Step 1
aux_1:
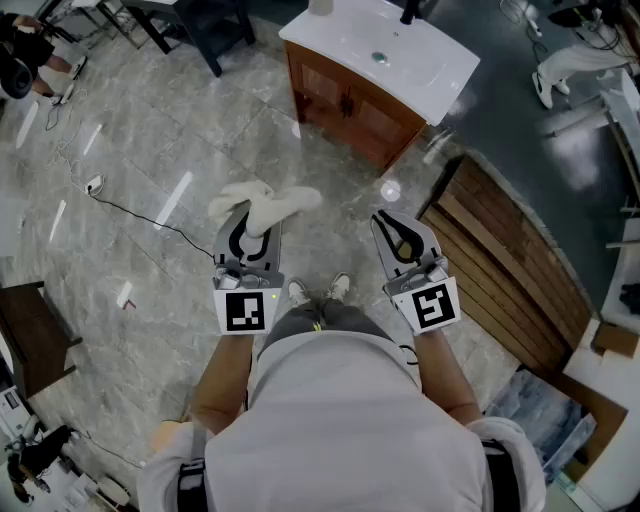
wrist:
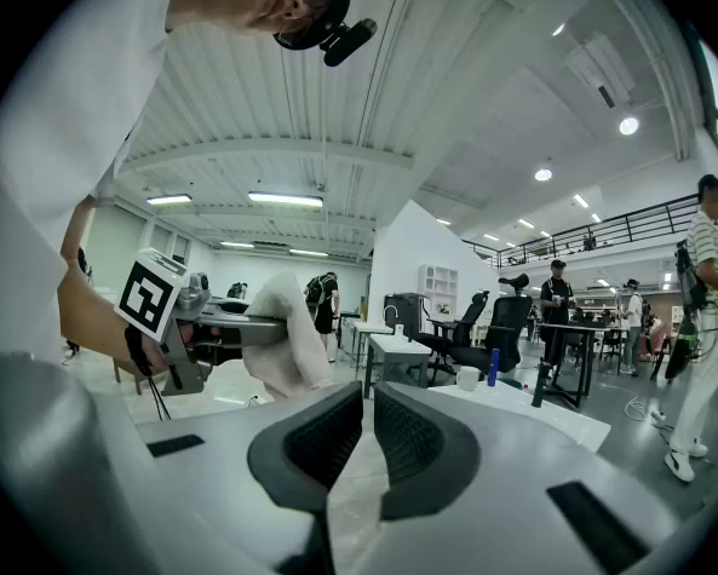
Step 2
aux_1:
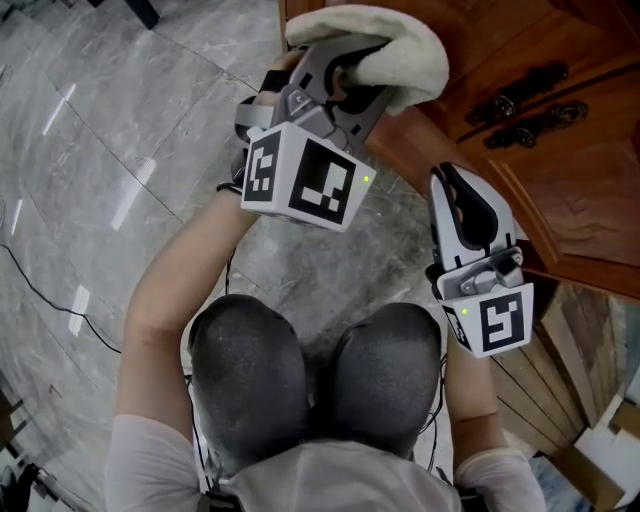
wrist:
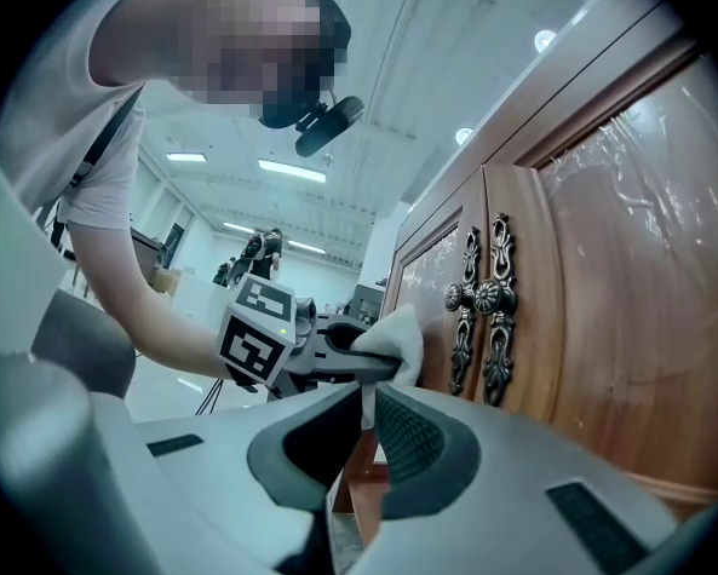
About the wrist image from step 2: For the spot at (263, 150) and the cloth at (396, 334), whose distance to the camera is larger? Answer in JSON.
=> {"result": "spot at (263, 150)"}
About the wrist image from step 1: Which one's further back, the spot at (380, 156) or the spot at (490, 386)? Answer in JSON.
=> {"result": "spot at (380, 156)"}
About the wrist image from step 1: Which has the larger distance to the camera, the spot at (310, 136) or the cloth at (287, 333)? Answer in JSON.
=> {"result": "spot at (310, 136)"}
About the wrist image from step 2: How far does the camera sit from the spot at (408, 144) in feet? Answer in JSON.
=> {"result_ft": 7.2}
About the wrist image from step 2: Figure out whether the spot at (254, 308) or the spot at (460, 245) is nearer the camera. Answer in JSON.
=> {"result": "spot at (254, 308)"}
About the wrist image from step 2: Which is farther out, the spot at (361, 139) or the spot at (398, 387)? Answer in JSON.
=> {"result": "spot at (361, 139)"}
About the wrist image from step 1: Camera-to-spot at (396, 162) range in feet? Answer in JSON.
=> {"result_ft": 7.0}
